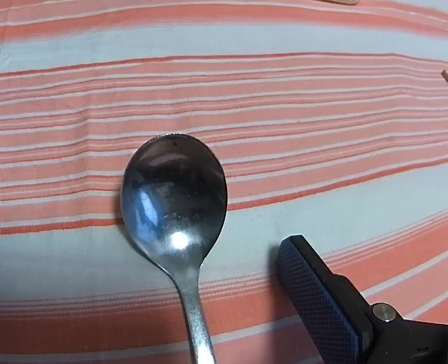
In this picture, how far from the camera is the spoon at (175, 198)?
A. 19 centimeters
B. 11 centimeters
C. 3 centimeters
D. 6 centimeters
B. 11 centimeters
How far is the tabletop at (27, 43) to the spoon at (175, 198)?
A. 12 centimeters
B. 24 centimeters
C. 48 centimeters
A. 12 centimeters
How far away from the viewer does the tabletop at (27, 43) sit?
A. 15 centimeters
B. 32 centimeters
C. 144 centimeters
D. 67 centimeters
A. 15 centimeters
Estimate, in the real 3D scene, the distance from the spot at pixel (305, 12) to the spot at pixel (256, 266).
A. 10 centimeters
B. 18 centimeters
B. 18 centimeters
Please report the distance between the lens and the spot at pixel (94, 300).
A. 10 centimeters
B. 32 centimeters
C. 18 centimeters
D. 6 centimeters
A. 10 centimeters
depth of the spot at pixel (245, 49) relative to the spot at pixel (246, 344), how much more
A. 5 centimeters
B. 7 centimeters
B. 7 centimeters
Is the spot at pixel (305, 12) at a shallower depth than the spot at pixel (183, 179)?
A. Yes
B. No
B. No
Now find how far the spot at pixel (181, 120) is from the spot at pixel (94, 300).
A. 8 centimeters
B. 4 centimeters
A. 8 centimeters
